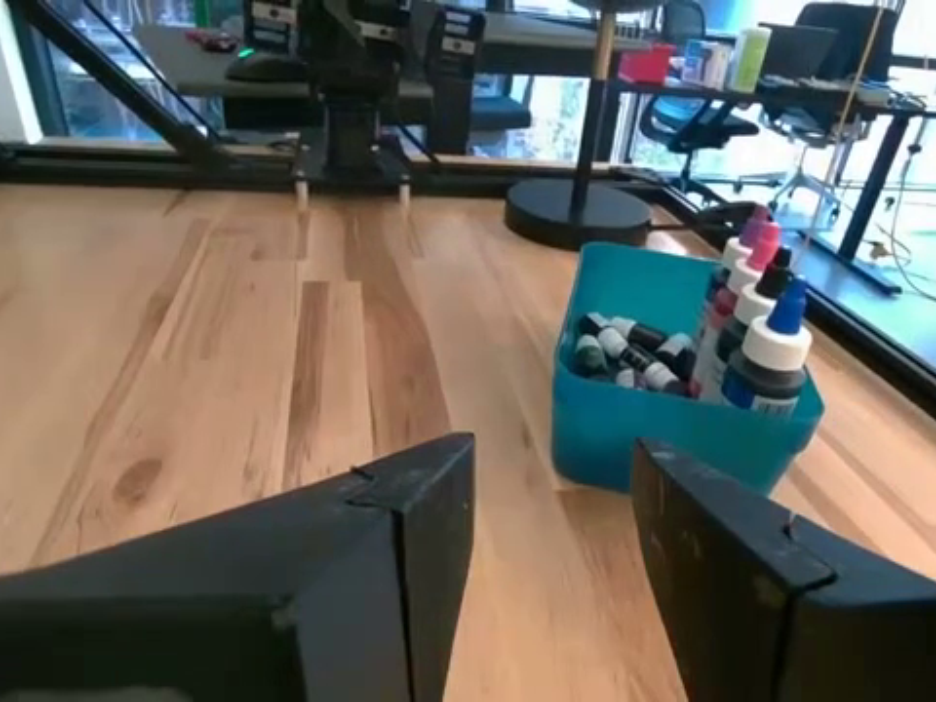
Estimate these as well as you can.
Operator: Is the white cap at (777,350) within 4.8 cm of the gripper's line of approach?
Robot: no
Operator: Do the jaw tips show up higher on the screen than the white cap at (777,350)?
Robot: no
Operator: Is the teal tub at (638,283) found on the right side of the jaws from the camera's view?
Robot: yes
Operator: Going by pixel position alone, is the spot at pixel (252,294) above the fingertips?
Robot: yes
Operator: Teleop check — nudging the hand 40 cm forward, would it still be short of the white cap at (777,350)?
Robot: no
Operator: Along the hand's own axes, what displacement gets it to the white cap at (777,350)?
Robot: 11.0 cm to the right, 4.0 cm down, 16.5 cm forward
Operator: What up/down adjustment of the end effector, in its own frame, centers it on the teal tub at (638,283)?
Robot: 5.6 cm down
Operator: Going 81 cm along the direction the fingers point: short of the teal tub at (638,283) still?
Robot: no
